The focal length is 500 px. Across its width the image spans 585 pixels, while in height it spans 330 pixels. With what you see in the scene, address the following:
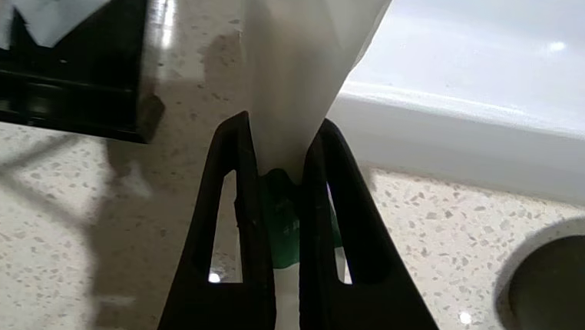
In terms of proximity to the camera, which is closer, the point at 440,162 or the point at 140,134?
the point at 140,134

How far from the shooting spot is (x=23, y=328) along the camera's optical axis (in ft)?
0.83

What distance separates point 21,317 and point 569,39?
1.280ft

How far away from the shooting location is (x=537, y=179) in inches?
11.17

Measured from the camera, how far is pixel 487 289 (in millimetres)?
268

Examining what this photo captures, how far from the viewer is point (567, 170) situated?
0.32m

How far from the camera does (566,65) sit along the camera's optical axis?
1.210ft

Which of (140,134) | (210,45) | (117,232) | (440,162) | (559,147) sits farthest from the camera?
(559,147)

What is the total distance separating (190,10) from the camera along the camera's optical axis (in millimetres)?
208

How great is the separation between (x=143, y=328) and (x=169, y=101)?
12.4 cm

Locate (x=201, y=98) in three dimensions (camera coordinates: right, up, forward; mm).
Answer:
(-41, 30, 221)

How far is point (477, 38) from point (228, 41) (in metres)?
0.21

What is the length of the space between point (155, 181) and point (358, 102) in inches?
6.51

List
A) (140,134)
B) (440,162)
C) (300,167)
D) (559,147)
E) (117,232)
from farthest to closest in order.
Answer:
(559,147) → (440,162) → (117,232) → (140,134) → (300,167)

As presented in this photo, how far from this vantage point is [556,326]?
228mm

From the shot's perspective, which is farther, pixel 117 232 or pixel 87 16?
pixel 117 232

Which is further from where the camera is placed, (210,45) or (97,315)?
(97,315)

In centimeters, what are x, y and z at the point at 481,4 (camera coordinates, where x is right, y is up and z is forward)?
(12.6, 10.8, 35.0)

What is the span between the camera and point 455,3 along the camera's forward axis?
13.67 inches

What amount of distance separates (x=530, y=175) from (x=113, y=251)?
229 mm

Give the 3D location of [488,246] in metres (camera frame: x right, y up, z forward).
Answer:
(0.095, -0.040, 0.259)

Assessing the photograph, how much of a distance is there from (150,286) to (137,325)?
2.6 centimetres

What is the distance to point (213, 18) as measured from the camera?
0.689 ft
